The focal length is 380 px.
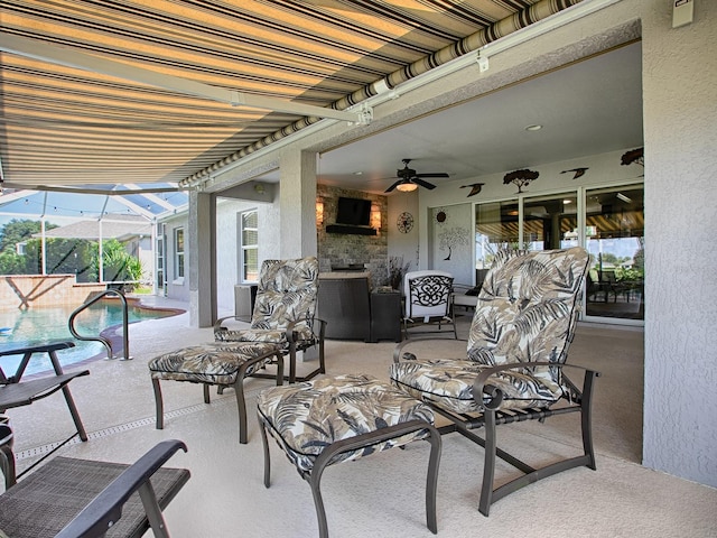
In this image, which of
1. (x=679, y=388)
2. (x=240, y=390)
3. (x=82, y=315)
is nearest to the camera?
(x=679, y=388)

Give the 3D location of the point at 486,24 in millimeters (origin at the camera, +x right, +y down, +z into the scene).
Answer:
(820, -1564, 2459)

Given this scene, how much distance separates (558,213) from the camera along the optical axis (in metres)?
7.02

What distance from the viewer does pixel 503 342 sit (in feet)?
7.50

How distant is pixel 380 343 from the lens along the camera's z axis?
518 cm

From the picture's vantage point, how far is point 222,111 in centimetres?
354

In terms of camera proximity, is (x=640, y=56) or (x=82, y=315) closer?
(x=640, y=56)

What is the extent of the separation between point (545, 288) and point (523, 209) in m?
5.77

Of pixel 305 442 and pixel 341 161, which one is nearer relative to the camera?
pixel 305 442

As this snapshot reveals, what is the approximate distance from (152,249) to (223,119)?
490 inches

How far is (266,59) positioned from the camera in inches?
106

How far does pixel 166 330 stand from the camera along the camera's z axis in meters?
6.60

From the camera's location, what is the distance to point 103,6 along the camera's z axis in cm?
203

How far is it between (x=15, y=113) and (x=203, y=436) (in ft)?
10.6

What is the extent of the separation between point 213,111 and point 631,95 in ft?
13.8

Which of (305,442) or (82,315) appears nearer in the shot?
(305,442)

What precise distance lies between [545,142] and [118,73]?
212 inches

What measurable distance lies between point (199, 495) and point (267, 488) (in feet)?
1.00

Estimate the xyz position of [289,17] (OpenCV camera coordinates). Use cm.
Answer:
(-40, -146, 223)

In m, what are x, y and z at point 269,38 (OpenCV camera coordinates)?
(-0.56, -1.45, 2.42)

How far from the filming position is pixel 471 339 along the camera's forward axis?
2.48m

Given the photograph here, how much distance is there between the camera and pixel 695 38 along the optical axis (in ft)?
5.88

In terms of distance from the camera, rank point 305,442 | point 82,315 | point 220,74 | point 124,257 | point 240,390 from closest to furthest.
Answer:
point 305,442 < point 240,390 < point 220,74 < point 82,315 < point 124,257
